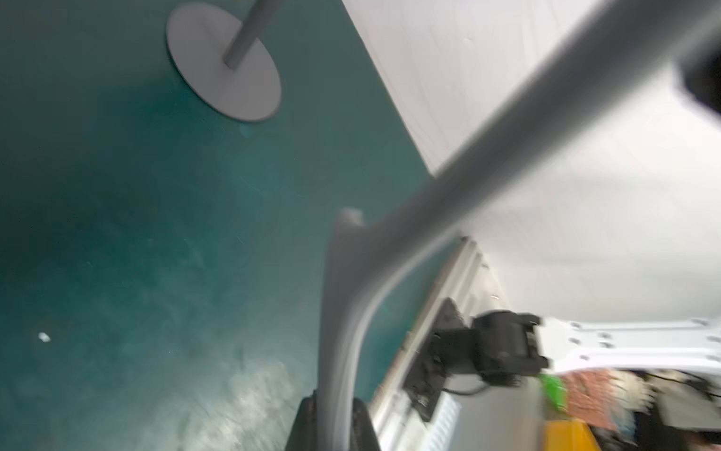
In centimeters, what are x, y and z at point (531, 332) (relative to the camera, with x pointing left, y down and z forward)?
(-21.4, 12.8, 41.8)

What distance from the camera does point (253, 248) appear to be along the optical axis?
0.32m

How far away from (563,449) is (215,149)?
32.33 inches

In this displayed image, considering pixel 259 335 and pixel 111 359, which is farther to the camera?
pixel 259 335

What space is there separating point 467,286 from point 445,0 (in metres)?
0.49

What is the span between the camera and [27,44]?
229 millimetres

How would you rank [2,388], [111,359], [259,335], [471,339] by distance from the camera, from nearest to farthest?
[2,388] → [111,359] → [259,335] → [471,339]

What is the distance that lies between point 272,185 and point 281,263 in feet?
0.29

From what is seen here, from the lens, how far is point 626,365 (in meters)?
0.38

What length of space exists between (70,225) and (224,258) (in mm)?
118

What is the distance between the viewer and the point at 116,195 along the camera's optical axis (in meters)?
0.24

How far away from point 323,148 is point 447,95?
0.32 metres

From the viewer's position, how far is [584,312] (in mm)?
677

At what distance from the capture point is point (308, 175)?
1.358ft

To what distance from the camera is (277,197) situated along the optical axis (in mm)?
365

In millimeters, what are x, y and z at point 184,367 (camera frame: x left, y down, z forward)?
(144, 109, 243)

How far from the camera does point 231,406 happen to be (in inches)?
10.29

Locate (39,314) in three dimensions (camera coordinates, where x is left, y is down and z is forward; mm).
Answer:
(212, 55, 189)

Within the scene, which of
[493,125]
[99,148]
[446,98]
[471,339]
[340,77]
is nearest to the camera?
[493,125]

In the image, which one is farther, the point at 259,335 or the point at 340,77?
the point at 340,77

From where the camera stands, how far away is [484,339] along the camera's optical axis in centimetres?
43.0

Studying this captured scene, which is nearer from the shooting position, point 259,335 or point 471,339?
point 259,335

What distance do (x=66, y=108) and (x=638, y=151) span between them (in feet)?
2.41
